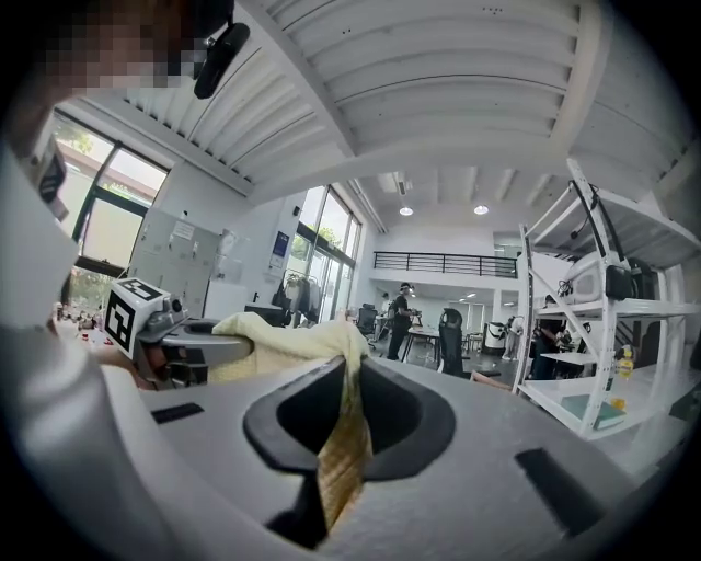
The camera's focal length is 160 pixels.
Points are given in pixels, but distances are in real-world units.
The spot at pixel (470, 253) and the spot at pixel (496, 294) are 1.96 meters apart.
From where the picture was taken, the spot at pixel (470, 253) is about 5.94 meters away.
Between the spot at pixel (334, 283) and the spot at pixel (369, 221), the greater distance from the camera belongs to the spot at pixel (369, 221).
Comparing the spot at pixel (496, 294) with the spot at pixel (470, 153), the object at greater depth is the spot at pixel (496, 294).
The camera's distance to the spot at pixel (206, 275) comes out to 1.56 meters.
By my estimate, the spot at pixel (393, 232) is 7.39 meters from the camera.
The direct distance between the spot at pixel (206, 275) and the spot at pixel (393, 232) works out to 7.13 meters.
